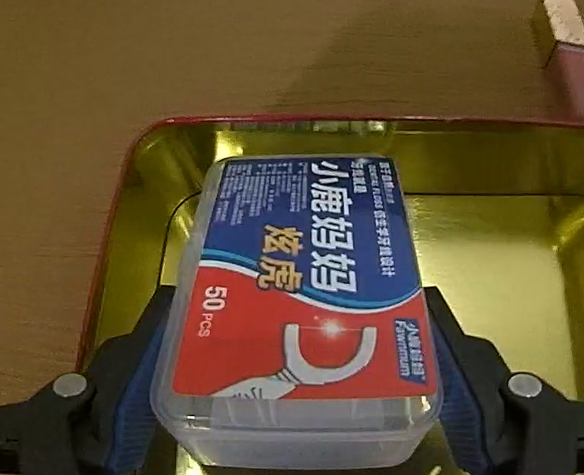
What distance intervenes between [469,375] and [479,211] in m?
0.091

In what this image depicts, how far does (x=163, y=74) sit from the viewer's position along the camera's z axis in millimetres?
209

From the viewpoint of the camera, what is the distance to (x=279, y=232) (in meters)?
0.119

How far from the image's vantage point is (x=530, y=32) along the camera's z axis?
7.97 inches

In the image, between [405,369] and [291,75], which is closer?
[405,369]

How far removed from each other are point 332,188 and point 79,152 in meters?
0.130

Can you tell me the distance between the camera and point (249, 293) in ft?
0.349

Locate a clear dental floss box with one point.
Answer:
(301, 288)

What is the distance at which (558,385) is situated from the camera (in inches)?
5.45

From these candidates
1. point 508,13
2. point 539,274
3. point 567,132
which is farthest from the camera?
point 508,13

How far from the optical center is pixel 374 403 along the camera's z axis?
85mm

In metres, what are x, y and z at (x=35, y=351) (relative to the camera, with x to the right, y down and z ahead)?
(-0.100, 0.049, 0.162)

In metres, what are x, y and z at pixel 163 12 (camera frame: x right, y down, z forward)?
(-0.071, -0.121, 0.227)

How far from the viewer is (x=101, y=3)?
23.6cm

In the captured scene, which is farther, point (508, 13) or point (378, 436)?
point (508, 13)

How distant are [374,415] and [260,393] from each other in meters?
0.022

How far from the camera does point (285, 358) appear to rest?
3.66 inches

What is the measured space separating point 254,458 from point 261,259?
0.048 metres
